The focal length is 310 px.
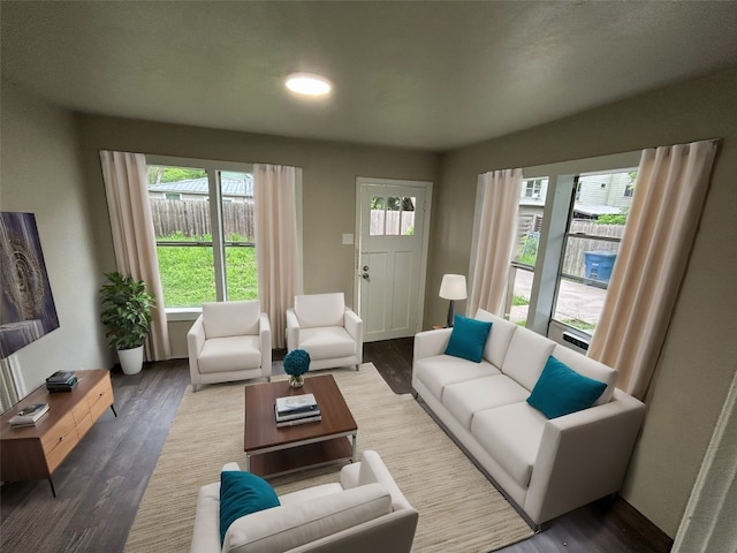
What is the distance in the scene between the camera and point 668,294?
1.84 meters

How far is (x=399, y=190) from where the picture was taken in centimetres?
416

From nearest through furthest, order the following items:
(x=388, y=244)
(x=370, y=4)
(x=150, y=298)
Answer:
(x=370, y=4)
(x=150, y=298)
(x=388, y=244)

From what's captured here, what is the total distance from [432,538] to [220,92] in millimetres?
3173

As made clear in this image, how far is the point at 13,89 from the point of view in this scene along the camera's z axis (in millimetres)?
2189

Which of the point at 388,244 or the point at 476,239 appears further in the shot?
the point at 388,244

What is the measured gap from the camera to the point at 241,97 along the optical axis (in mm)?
2289

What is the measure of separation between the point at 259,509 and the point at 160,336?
315cm

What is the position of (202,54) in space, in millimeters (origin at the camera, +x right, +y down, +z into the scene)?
(-890, -1185, 1661)

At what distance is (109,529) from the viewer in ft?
5.84

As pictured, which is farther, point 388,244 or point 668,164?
point 388,244

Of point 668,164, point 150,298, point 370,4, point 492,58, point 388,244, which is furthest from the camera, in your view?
point 388,244

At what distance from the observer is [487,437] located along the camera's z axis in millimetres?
2078

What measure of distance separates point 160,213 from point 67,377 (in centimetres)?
188

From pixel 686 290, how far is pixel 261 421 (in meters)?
2.78

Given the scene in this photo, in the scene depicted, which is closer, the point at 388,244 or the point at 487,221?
the point at 487,221

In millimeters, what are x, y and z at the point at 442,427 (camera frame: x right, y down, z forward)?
(638, 1301, 2668)

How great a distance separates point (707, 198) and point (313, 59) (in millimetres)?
2289

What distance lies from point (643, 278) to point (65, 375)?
408cm

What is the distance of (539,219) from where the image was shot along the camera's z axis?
298 centimetres

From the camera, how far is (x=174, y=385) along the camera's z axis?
3188mm

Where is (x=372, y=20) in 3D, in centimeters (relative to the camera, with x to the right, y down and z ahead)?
(2, -107, 130)

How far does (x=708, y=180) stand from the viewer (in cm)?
171
